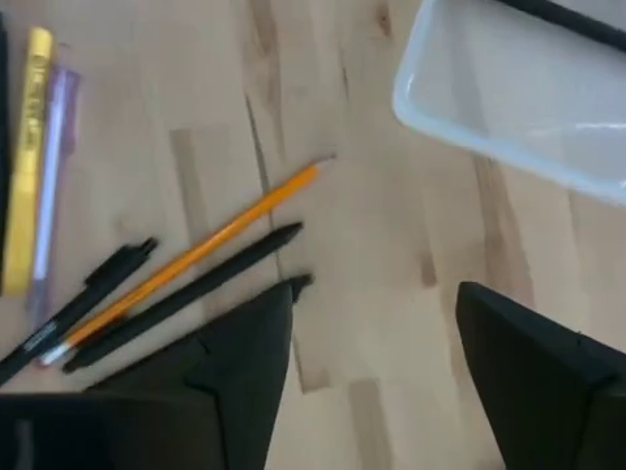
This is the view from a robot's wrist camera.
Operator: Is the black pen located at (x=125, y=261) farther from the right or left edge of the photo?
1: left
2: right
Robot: 2
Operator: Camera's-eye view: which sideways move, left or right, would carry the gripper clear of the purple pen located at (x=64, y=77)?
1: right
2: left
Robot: 1
